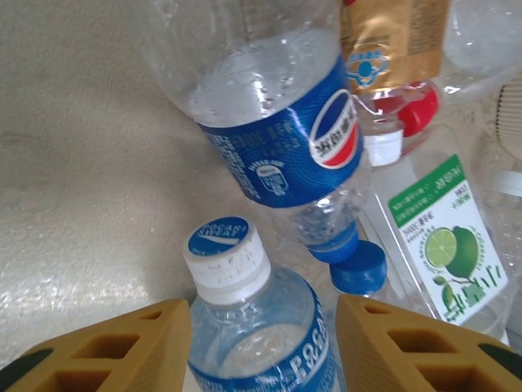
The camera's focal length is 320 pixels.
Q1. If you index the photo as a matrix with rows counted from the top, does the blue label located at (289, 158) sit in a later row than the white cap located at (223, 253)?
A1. No.

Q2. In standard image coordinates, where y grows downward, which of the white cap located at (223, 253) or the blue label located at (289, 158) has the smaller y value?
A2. The blue label.

